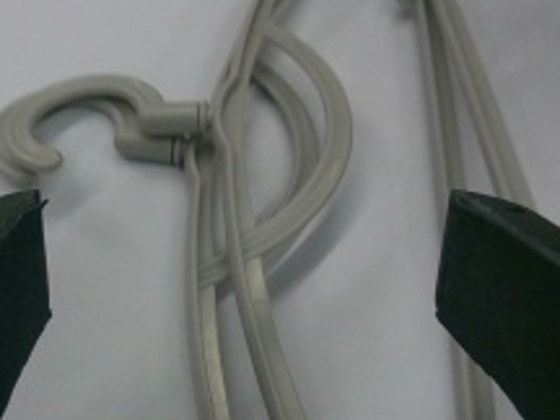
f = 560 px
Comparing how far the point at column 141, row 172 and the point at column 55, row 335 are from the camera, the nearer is the point at column 55, row 335.
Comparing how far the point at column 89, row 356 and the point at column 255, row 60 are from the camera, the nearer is the point at column 89, row 356.
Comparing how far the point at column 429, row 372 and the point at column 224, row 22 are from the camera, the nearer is the point at column 429, row 372.
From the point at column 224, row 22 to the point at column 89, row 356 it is 19.0 cm.
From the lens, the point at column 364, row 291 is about 20.8 cm away.
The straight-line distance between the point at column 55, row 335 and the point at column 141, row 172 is 7.6 cm.
